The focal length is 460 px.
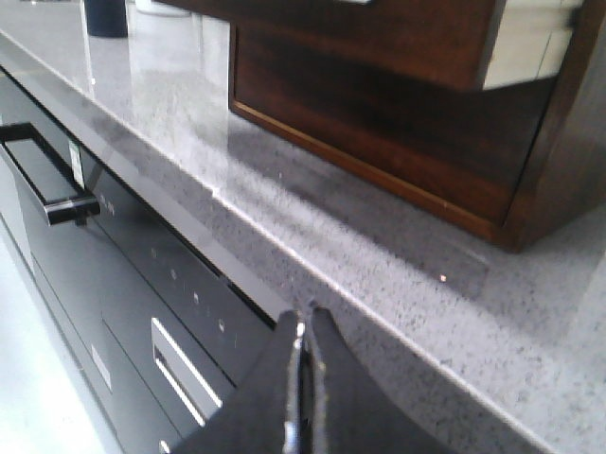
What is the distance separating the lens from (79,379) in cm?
122.8

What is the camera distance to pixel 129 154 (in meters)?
0.459

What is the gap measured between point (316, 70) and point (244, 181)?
0.121m

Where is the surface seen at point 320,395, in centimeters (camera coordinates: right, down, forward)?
(0.2, 3.1, 8.0)

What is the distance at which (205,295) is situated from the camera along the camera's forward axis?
16.72 inches

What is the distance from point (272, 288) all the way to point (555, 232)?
20.8 centimetres

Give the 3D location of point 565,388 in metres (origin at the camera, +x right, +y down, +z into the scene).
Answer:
(0.114, 0.075, 0.206)

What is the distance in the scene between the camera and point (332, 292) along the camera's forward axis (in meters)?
0.255

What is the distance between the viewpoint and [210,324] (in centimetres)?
43.4

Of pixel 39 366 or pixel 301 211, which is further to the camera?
pixel 39 366

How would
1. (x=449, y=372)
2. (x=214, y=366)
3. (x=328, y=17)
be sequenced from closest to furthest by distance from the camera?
(x=449, y=372) < (x=328, y=17) < (x=214, y=366)

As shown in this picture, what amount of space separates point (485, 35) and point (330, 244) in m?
0.146

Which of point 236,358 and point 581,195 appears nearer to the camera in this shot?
point 581,195

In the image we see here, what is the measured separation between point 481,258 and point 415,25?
151mm

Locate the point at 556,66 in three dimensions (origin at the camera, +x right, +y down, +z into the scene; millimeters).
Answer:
(132, -80, 248)

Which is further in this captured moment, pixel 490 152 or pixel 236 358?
pixel 236 358

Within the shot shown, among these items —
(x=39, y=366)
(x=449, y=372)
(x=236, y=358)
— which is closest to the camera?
(x=449, y=372)

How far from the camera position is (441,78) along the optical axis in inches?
8.47

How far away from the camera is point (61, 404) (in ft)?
3.842

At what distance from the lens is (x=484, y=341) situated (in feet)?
0.745

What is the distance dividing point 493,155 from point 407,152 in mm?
68

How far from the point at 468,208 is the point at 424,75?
0.405 feet

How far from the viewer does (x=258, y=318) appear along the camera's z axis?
354mm
